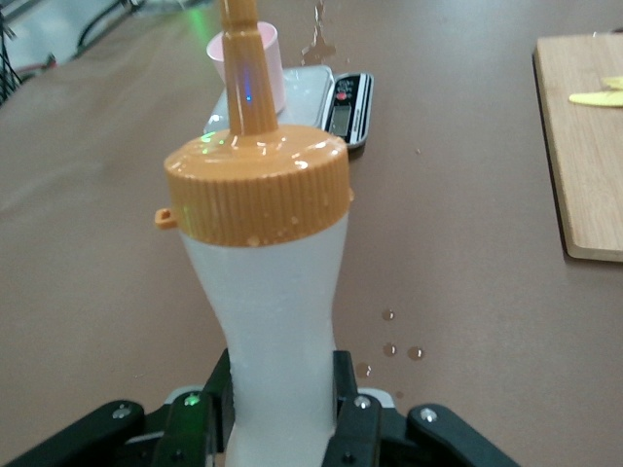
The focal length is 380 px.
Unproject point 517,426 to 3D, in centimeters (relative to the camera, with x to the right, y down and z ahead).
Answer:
(13.6, 12.8, 24.9)

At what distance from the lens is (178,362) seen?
0.32 meters

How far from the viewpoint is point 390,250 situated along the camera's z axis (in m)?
0.35

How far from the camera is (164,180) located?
0.48 m

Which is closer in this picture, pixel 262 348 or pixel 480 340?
pixel 262 348

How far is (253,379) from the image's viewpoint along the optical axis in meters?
0.13

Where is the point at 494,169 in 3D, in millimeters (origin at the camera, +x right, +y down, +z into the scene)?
(187, -67, 386)

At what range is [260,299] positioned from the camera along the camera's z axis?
11.2cm

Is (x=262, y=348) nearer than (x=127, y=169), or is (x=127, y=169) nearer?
(x=262, y=348)

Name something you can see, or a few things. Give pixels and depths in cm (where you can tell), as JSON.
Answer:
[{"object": "cup", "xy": [269, 60]}, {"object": "bottle", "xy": [277, 281], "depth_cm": 10.9}]

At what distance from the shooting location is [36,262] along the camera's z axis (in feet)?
1.41

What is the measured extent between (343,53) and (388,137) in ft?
0.72

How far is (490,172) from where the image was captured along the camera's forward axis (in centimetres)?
38.5

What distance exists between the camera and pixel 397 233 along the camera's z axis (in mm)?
360

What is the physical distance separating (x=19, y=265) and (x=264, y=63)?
47.6 centimetres

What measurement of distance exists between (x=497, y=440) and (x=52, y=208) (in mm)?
547

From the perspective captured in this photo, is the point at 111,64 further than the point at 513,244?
Yes

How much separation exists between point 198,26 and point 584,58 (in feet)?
2.18
